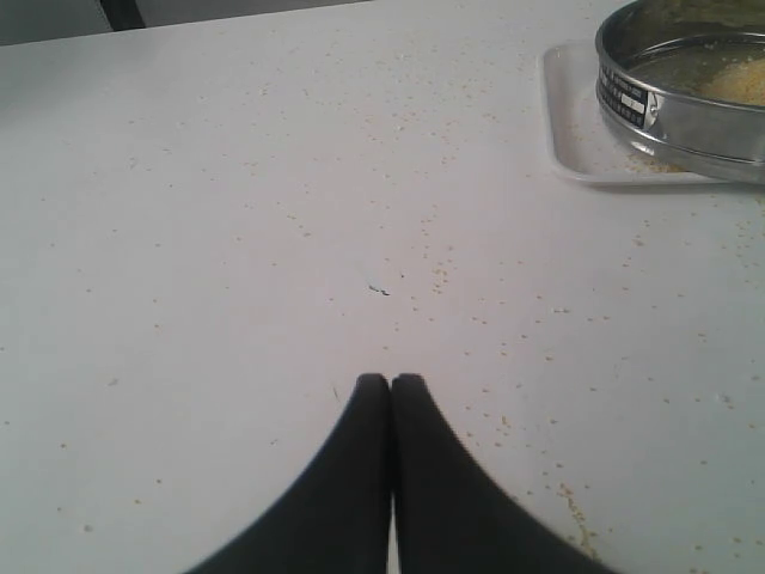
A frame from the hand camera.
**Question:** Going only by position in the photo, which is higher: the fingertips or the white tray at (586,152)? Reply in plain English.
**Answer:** In the photo, the white tray at (586,152) appears higher than the fingertips.

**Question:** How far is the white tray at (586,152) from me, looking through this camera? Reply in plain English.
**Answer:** The white tray is at a depth of 40.5 cm.

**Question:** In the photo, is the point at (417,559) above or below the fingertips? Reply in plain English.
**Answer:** In the photo, the point at (417,559) is below the fingertips.

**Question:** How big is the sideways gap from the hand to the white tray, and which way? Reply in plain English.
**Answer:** To be in line with the white tray, the fingertips should slide 13.9 cm to the right.

